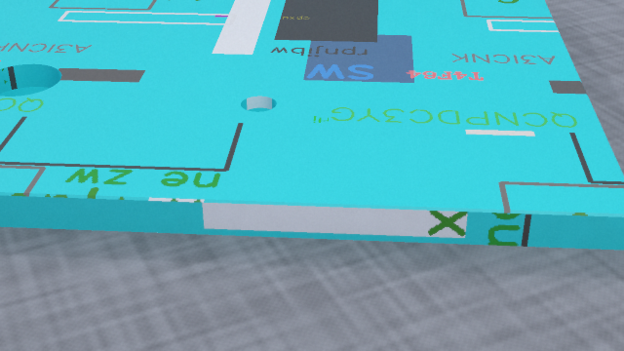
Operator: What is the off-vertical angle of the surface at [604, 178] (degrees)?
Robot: 90°
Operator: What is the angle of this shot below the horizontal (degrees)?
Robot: 30°
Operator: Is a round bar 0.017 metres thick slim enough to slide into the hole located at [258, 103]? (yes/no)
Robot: no
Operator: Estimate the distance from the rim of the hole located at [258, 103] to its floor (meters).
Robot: 0.003 metres
